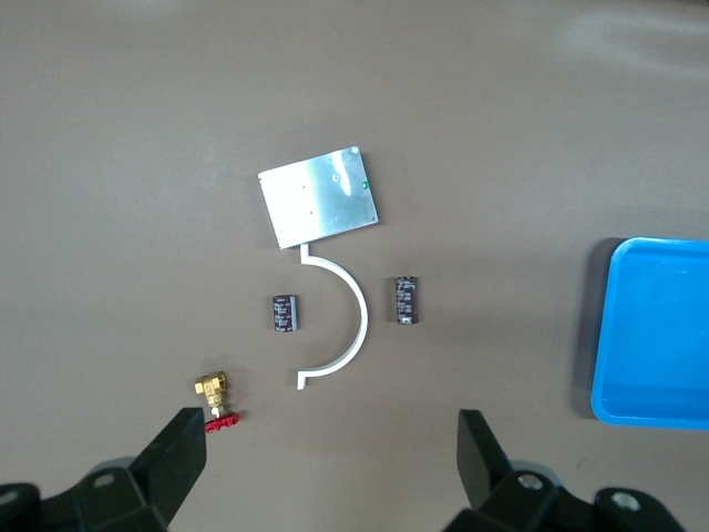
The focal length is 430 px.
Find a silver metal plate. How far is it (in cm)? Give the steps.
Position in the image: (318, 198)
Edge pixels: (269, 211), (368, 183)
Size in pixels = √((368 − 269)² + (211 − 183)²) = 103 px
True size ≈ 12.9 cm
Distance = focal length × true size ÷ size in pixels = 430 × 12.9 ÷ 103 = 53.9 cm
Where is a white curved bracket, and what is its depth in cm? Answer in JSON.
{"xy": [311, 261], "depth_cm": 56.4}
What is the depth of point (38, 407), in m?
0.600
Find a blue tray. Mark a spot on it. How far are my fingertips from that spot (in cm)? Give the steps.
Where the fingertips would meet: pixel (331, 433), depth ≈ 16.4 cm
Blue tray: pixel (650, 379), depth ≈ 61.9 cm
Forward = object depth − fingertip depth = 61.9 − 16.4 = 45.5 cm
Right of the fingertips ≈ 43.6 cm
Down from the fingertips ≈ 9.6 cm
Distance = √(forward² + right² + down²) = √(45.5² + 43.6² + 9.6²) = 63.7 cm
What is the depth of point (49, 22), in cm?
54.3
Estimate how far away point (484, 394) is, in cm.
61.7
